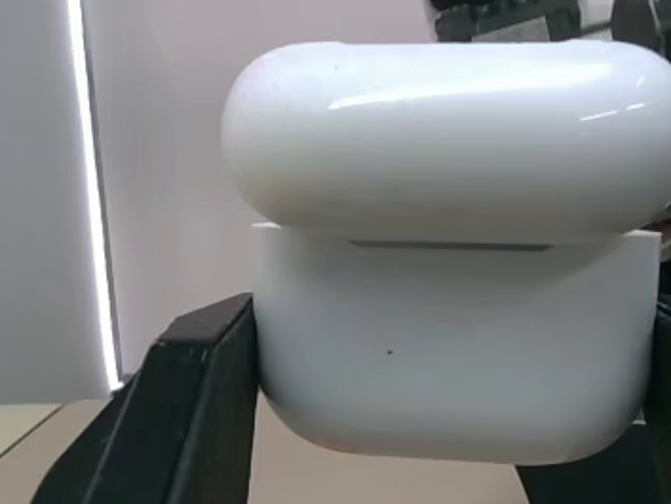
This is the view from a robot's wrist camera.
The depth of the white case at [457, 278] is nine centimetres.
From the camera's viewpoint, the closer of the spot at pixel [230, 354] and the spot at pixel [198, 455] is the spot at pixel [198, 455].
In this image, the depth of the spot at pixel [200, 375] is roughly eight centimetres.
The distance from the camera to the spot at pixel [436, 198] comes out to eight centimetres.
